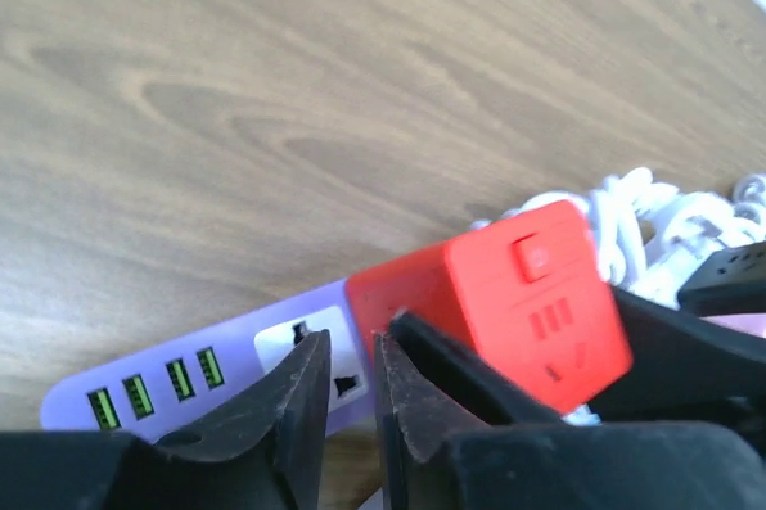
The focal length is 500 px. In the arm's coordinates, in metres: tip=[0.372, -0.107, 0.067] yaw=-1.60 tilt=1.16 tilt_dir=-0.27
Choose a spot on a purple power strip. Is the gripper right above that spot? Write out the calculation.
Purple power strip: pixel (271, 325)
Going straight down, the gripper lands at: (289, 356)
Error right in the image ≈ -0.018 m
Error up in the image ≈ 0.006 m
Image right, in the arm's axes = (cos(yaw), sin(yaw)) = (cos(-1.60), sin(-1.60)) = (-0.029, -1.000)
Image up, in the arm's axes = (-sin(yaw), cos(yaw)) = (1.000, -0.029)
Move = error right × image right + error up × image up = -0.018 × (-0.029, -1.000) + 0.006 × (1.000, -0.029) = (0.007, 0.018) m
Target = tip + move = (0.372, -0.107) + (0.007, 0.018) = (0.379, -0.089) m
Distance to move = √(0.007² + 0.018²) = 0.019 m
Lined up (within 0.02 m)? 0.019 < 0.02, so yes
